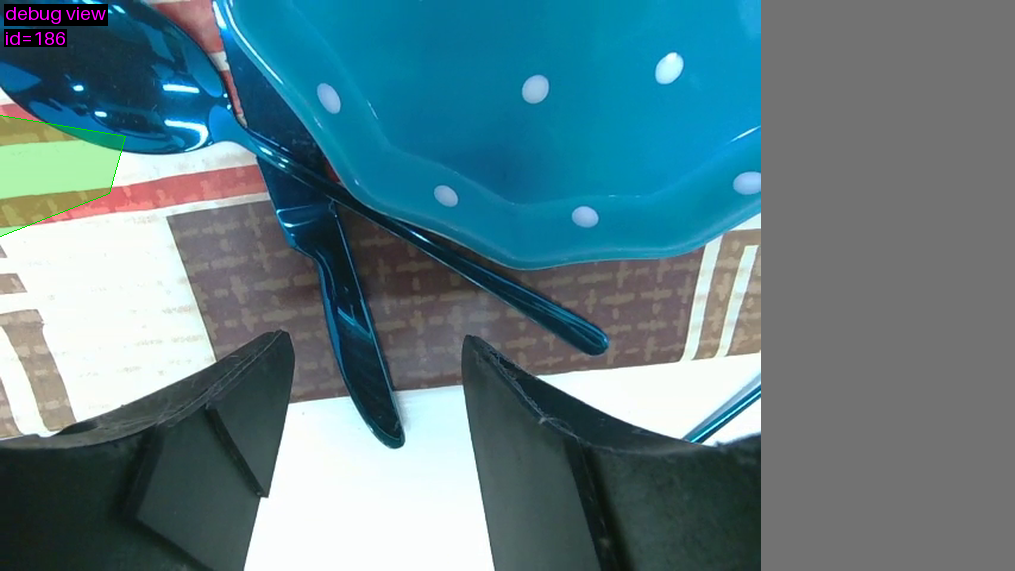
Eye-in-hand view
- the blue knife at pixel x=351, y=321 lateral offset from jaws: left 0.8 centimeters
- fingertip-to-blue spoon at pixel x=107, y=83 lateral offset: left 6.8 centimeters
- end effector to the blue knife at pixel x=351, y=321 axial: 1.7 centimeters
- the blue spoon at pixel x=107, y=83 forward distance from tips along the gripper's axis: 3.5 centimeters
